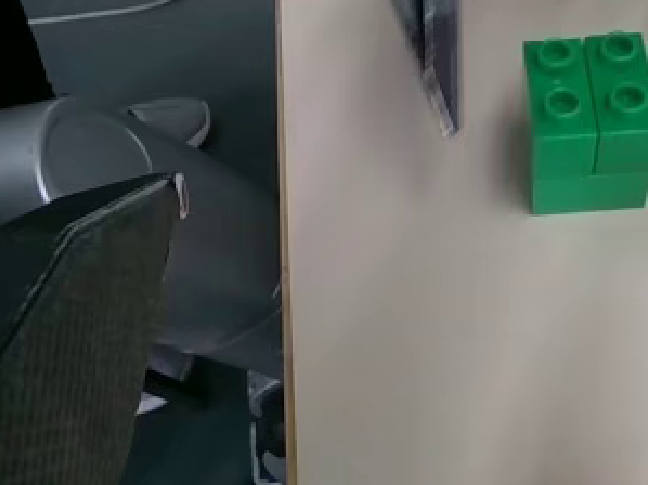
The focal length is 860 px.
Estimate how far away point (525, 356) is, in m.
0.210
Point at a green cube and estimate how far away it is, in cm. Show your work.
Pixel: (558, 79)
Edge pixels: (557, 39), (566, 175)
Size in pixels = √((566 − 557)² + (175 − 39)²) = 136 px
Actual size ≈ 3.4 cm
Depth = focal length × actual size ÷ size in pixels = 860 × 3.4 ÷ 136 = 21.5 cm
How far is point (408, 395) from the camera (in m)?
0.207
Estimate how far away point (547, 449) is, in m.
0.196
